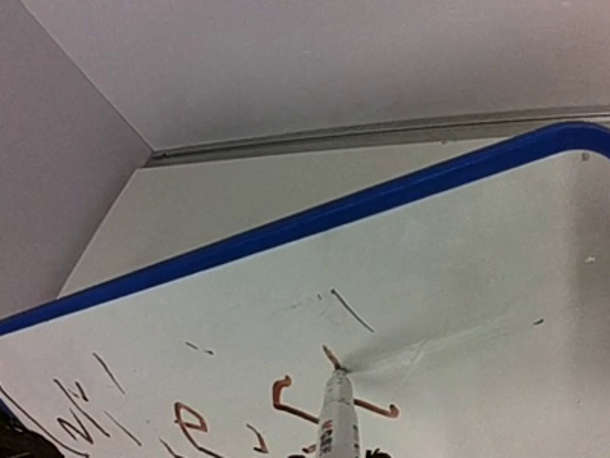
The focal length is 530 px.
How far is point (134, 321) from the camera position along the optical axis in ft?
0.58

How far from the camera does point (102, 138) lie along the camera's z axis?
0.71 meters

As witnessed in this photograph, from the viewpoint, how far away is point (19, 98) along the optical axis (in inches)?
24.06

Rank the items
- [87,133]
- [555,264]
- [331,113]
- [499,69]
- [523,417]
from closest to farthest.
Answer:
[555,264]
[523,417]
[499,69]
[331,113]
[87,133]

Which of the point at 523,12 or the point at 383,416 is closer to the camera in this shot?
the point at 383,416

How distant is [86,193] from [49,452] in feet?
1.68

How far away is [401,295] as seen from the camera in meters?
0.14

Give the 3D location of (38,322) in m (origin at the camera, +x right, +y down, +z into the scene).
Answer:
(-0.109, 0.039, 0.194)

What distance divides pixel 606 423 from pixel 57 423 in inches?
9.52

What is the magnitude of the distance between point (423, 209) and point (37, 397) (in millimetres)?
206

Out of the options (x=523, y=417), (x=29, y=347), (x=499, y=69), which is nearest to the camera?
(x=523, y=417)

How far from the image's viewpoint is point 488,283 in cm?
13.4

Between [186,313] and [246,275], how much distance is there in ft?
0.10

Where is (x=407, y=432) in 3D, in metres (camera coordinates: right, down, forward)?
(0.035, 0.071, 0.172)

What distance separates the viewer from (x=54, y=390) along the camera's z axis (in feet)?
0.71

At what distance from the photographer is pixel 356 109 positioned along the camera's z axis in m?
0.53

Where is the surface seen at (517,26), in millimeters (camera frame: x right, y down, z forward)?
(169, -162, 375)

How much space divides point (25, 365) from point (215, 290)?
0.406ft

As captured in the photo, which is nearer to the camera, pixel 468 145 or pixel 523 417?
pixel 523 417

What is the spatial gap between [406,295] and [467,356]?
2.9 centimetres

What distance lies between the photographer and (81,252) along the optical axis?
2.276ft

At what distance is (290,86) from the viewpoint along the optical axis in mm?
543

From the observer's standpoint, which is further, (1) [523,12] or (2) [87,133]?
(2) [87,133]
